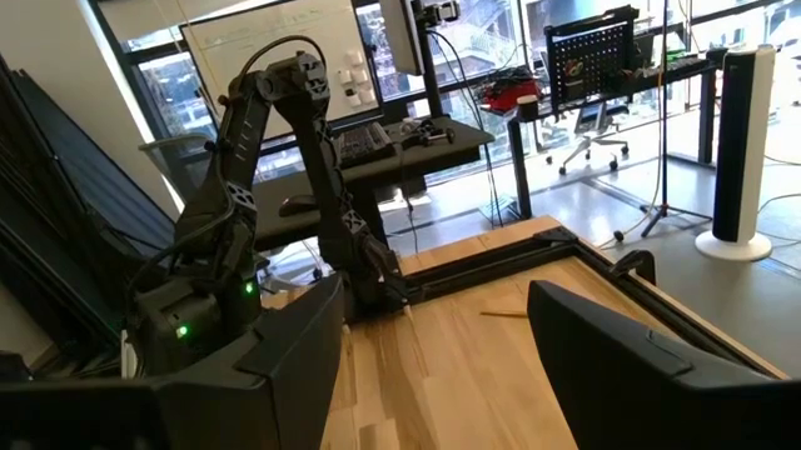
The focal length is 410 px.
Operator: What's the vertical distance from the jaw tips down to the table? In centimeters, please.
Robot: The tips are 33.4 cm up.
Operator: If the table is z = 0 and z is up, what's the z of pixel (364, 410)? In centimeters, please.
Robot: Its height is 0.0 cm.
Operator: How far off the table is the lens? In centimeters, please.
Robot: The camera is at 39.6 cm.
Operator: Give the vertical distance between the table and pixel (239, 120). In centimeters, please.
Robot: It's 37.0 cm up.
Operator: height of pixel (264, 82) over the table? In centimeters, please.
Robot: Its height is 40.0 cm.
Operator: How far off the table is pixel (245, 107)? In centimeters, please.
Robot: Its height is 38.0 cm.
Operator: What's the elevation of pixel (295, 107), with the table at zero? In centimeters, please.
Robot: It's 35.8 cm up.
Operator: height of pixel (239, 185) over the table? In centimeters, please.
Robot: It's 30.6 cm up.
